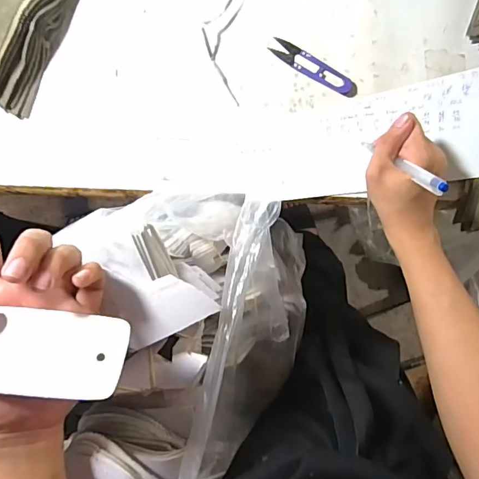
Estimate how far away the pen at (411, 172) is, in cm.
43.7
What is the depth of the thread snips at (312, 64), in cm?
49.8
